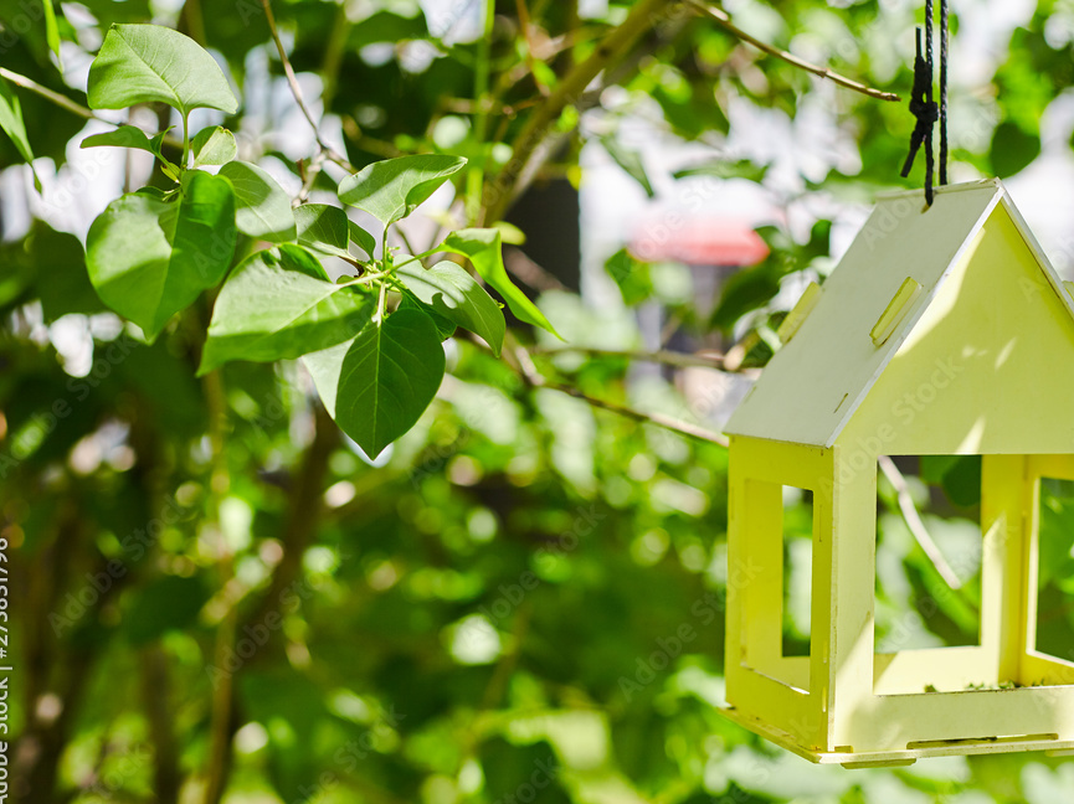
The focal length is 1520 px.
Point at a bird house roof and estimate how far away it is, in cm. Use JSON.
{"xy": [889, 313], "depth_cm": 62.5}
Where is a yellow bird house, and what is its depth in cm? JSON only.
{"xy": [909, 393], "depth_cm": 62.3}
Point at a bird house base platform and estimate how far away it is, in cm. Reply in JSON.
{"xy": [939, 748], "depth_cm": 62.8}
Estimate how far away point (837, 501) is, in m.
0.616
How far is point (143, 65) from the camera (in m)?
0.535
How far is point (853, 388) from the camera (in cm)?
61.8
